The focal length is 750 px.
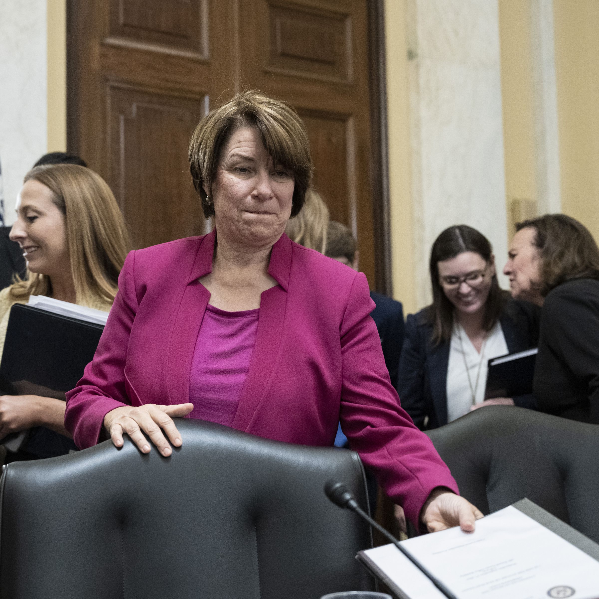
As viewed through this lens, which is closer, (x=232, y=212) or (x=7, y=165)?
(x=232, y=212)

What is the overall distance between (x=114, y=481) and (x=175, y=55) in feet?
9.13

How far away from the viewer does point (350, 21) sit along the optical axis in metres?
4.02

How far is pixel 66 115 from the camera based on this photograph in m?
3.16

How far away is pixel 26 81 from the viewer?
115 inches

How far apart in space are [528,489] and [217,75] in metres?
2.78

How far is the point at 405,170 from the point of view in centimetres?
410

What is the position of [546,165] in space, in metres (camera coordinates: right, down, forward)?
(1.54, -0.84, 4.67)

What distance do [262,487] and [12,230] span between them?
49.1 inches

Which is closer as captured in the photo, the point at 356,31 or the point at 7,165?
the point at 7,165

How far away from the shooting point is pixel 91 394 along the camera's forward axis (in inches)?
51.4

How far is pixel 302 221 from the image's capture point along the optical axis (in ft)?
8.45

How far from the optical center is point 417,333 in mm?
2965

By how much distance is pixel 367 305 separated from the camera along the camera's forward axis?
1.38 meters

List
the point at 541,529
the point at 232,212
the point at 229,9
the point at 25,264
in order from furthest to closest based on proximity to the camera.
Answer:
the point at 229,9 → the point at 25,264 → the point at 232,212 → the point at 541,529

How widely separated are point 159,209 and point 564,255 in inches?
69.7

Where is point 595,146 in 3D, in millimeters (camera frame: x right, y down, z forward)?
(1849, -954, 4668)

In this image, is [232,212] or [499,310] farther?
[499,310]

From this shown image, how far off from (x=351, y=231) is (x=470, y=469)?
8.41 feet

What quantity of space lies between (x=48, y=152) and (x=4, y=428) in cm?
165

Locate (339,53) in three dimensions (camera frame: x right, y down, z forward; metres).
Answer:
(0.21, -1.31, 4.00)

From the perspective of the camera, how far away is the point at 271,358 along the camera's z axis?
129 centimetres

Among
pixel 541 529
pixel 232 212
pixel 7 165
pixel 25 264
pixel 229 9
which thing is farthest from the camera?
pixel 229 9
